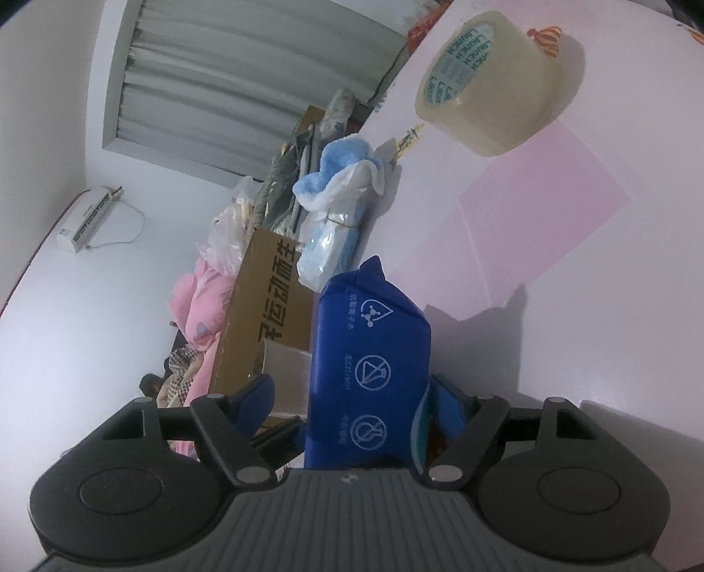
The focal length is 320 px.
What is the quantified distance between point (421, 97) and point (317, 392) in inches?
7.83

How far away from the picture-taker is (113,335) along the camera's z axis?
2.193 metres

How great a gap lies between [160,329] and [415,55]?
273.0 cm

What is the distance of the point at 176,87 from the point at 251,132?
0.922m

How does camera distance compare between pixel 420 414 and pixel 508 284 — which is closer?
pixel 420 414

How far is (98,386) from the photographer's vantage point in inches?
75.93

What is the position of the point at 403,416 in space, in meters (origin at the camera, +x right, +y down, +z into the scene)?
(0.019, 0.041, 0.113)

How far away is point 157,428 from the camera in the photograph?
67 mm

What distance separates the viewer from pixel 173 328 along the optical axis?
8.224ft

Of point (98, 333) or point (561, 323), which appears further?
point (98, 333)

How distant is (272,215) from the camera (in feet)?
2.894

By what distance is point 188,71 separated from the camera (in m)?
2.187

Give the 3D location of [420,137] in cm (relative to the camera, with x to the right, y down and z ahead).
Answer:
(7.0, -16.4, 29.7)

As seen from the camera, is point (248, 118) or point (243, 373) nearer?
point (243, 373)

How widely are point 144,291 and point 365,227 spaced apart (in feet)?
9.370

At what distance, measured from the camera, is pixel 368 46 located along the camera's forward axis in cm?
209.9

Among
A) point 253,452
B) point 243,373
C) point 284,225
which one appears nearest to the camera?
point 253,452

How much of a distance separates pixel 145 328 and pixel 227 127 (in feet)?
6.622

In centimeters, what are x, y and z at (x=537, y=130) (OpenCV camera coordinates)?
(11.3, -10.3, 15.6)

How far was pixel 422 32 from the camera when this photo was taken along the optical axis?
1452 millimetres

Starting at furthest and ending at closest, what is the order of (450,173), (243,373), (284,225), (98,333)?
(98,333) → (284,225) → (243,373) → (450,173)

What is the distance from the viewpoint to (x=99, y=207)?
101.32 inches

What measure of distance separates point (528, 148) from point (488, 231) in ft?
0.191
